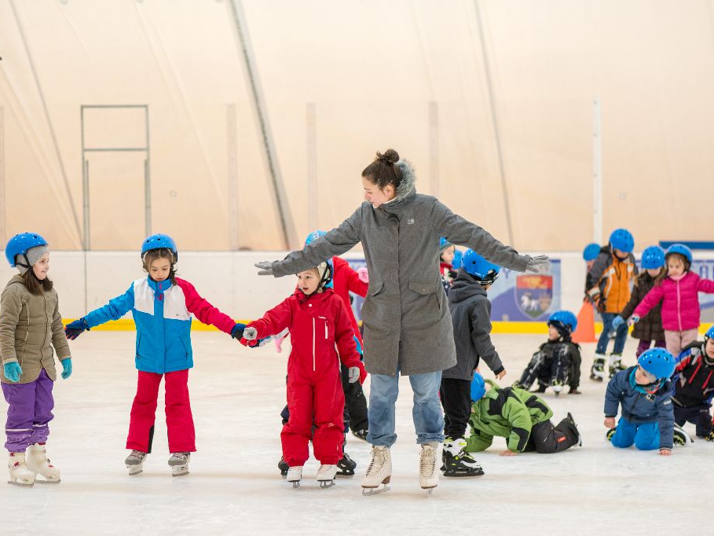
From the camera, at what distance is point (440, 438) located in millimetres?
8220

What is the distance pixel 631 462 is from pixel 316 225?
14442 millimetres

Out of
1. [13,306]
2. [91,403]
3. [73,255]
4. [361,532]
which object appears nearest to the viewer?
[361,532]

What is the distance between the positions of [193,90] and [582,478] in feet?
56.4

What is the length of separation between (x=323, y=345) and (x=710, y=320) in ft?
44.3

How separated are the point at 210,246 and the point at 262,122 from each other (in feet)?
5.24

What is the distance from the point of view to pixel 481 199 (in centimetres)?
2422

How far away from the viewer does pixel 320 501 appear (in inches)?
315

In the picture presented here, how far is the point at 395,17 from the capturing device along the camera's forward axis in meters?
25.4

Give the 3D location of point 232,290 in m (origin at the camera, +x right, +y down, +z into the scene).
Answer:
(-1.38, 0.25, 22.76)

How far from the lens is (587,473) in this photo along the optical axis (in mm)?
9051

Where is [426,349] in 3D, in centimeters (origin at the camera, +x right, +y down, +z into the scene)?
(27, 31, 790)

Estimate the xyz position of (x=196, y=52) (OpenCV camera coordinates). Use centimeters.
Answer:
(-202, -271, 2570)

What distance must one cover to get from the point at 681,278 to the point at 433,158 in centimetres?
1081

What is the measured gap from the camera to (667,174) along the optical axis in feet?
79.8

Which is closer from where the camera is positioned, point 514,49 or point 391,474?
point 391,474

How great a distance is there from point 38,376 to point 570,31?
17.1 meters

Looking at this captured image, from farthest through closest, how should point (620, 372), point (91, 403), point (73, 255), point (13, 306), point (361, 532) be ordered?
point (73, 255) → point (91, 403) → point (620, 372) → point (13, 306) → point (361, 532)

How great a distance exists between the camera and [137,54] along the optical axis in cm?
2579

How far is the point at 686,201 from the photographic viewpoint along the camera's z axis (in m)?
24.2

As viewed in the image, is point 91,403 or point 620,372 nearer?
point 620,372

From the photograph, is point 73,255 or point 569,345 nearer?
point 569,345

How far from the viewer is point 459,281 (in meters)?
9.38
